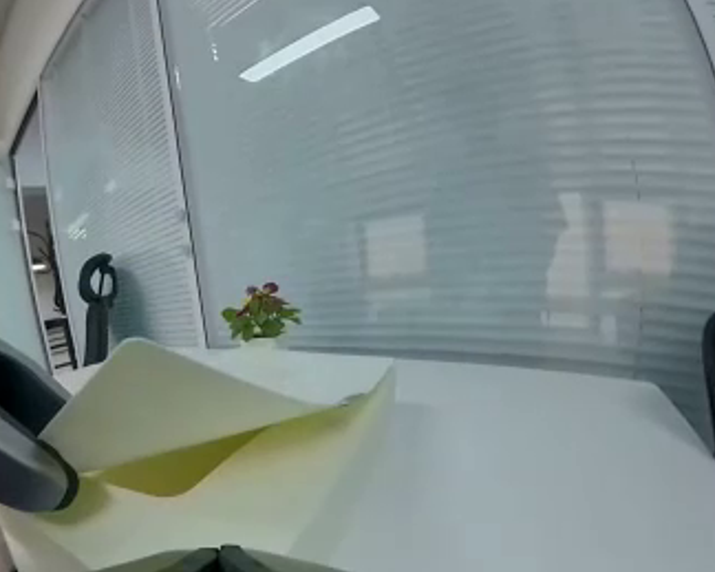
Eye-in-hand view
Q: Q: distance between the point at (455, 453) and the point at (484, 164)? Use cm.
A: About 44.5 centimetres
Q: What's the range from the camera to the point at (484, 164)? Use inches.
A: About 22.1 inches
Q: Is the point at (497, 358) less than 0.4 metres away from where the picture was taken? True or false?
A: False
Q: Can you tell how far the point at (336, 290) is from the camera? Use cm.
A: About 68.3 centimetres
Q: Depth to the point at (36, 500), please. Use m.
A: About 0.065 metres
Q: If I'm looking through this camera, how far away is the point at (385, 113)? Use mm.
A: About 619 millimetres
